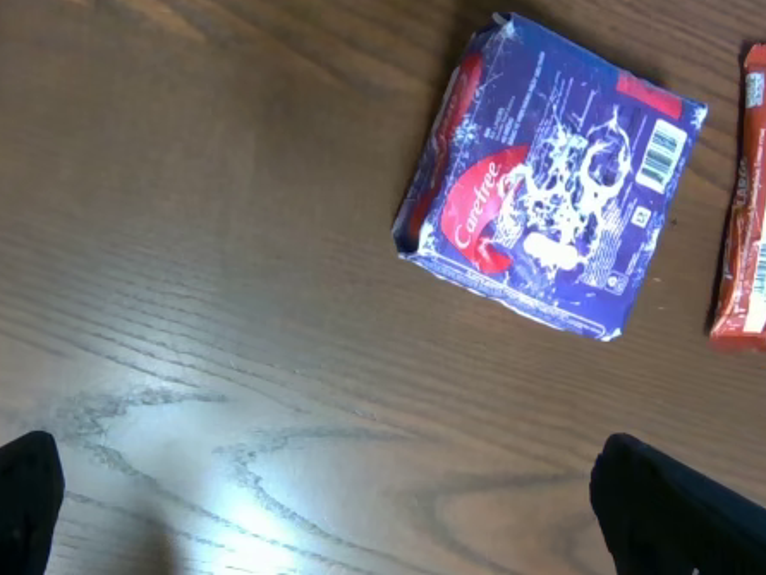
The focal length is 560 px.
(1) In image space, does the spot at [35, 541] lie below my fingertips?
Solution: yes
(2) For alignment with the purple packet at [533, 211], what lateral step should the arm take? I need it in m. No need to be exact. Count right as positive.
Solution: 0.10
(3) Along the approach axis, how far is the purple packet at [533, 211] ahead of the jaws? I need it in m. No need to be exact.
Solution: 0.18
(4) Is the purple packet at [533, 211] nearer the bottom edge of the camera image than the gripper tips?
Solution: no
